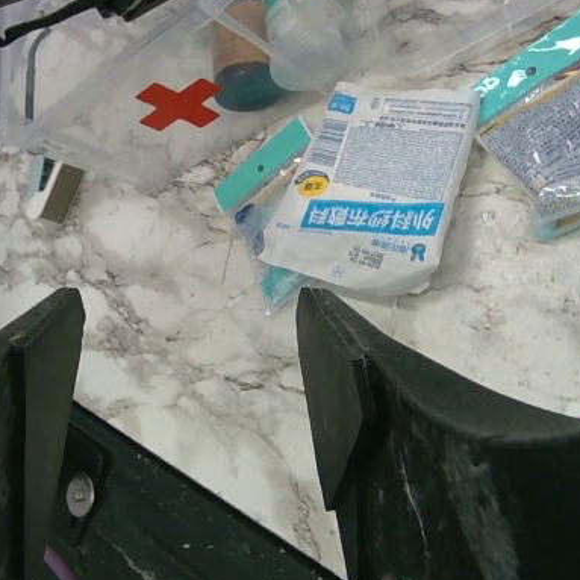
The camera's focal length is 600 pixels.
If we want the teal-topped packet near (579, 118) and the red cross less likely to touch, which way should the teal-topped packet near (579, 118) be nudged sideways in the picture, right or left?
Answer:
right
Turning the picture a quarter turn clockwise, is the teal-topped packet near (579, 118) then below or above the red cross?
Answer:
below
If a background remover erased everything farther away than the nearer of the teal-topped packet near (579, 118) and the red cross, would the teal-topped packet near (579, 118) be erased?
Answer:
no
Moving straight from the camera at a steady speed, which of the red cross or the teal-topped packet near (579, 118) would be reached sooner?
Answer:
the teal-topped packet
